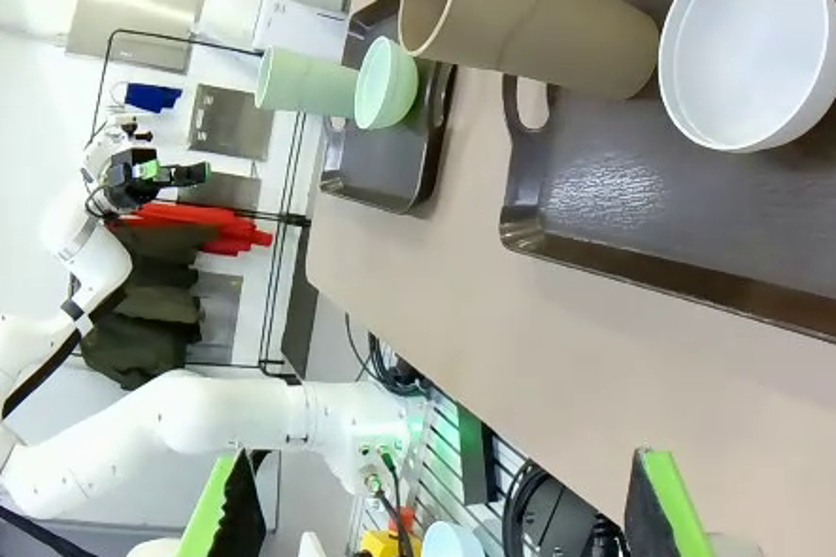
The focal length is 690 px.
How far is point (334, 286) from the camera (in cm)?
102.3
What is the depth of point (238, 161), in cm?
426.0
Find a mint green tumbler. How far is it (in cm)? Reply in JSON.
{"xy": [299, 82], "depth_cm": 86.3}
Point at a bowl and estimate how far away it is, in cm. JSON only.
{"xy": [752, 50], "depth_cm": 33.7}
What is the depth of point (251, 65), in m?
4.124
